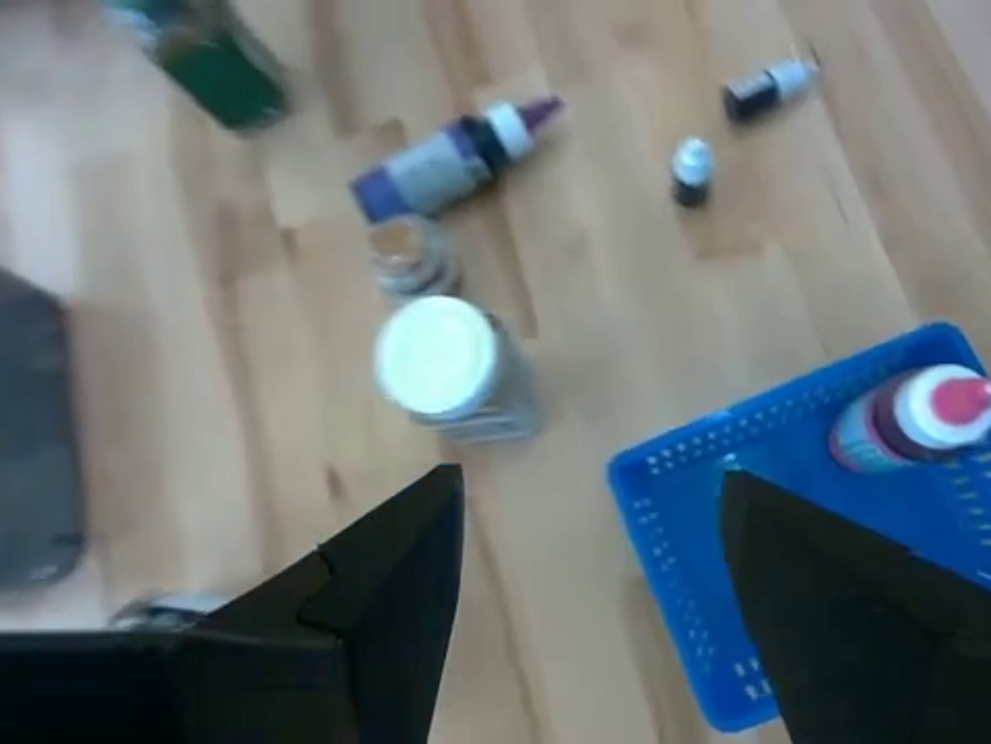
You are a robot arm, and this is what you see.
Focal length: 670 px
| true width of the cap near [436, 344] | 0.046 m |
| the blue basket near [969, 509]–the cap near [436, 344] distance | 0.245 m |
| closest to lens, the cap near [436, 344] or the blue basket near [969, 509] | the cap |
